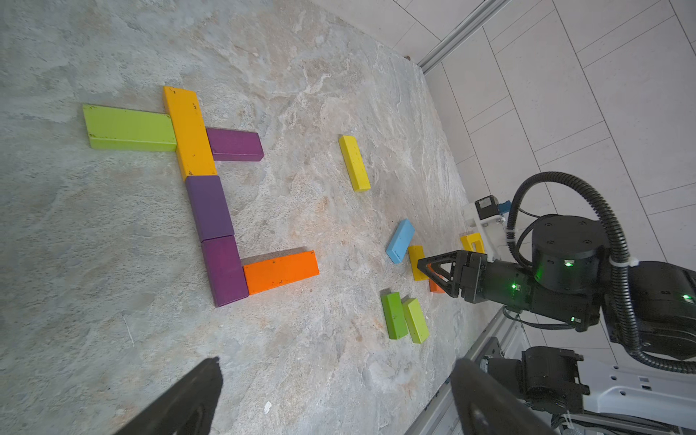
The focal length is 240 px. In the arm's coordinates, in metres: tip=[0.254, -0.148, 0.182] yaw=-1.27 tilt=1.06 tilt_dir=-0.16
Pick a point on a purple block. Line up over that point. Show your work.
Purple block: at (235, 145)
Where the gripper would land: (220, 355)
Gap right in the image ~ -0.026 m (measured in the arm's xy plane; from this camera angle, the point appears right of the landing spot)
Gap up in the image ~ 0.193 m
Image right, in the arm's axes = (cos(yaw), sin(yaw)) = (cos(-1.27), sin(-1.27)) = (0.296, -0.955)
Image up, in the arm's axes = (-sin(yaw), cos(yaw)) = (0.955, 0.296)
Move = gap right * image right + gap up * image up = -0.026 * (0.296, -0.955) + 0.193 * (0.955, 0.296) = (0.177, 0.082) m
New position = tip + move = (0.254, -0.148) + (0.177, 0.082) = (0.431, -0.066) m
Distance to move = sqrt(0.177**2 + 0.082**2) = 0.195 m
Lined up already (within 0.02 m)? 0.195 >= 0.02, so no
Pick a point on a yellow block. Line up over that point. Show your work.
Yellow block: at (197, 164)
Where the gripper would land: (220, 355)
Gap right in the image ~ -0.056 m
Gap up in the image ~ 0.157 m
Image right, in the arm's axes = (cos(yaw), sin(yaw)) = (cos(-1.27), sin(-1.27)) = (0.296, -0.955)
Image up, in the arm's axes = (-sin(yaw), cos(yaw)) = (0.955, 0.296)
Move = gap right * image right + gap up * image up = -0.056 * (0.296, -0.955) + 0.157 * (0.955, 0.296) = (0.133, 0.100) m
New position = tip + move = (0.254, -0.148) + (0.133, 0.100) = (0.387, -0.048) m
Distance to move = sqrt(0.133**2 + 0.100**2) = 0.166 m
Lined up already (within 0.02 m)? 0.166 >= 0.02, so no
